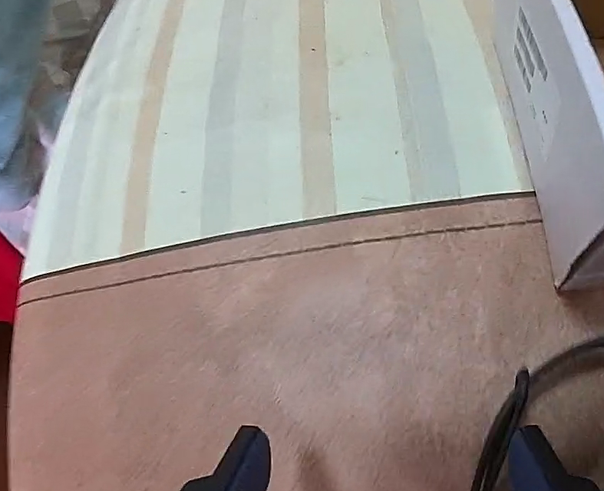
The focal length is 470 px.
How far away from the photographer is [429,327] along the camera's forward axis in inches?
5.82

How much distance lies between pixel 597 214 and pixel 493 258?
0.060 m

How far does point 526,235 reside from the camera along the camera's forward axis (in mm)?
149

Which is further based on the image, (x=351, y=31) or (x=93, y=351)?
(x=351, y=31)

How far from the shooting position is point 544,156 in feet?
0.439

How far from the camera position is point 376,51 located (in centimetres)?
19.5

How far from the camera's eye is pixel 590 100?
87mm

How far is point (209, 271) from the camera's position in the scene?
6.98 inches

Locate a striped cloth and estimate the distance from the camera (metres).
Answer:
(292, 57), 0.206 metres

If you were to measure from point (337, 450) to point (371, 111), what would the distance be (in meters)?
0.129

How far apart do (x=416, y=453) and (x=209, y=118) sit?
16.2cm

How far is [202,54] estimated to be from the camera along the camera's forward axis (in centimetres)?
22.4

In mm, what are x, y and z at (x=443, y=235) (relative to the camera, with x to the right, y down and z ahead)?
(49, -4, 157)

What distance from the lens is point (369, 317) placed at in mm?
154

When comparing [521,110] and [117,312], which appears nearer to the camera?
[521,110]

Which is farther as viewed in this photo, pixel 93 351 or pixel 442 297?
pixel 93 351

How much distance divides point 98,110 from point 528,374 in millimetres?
238

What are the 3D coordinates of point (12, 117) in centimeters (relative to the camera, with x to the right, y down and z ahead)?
(-19.0, -8.7, 25.6)
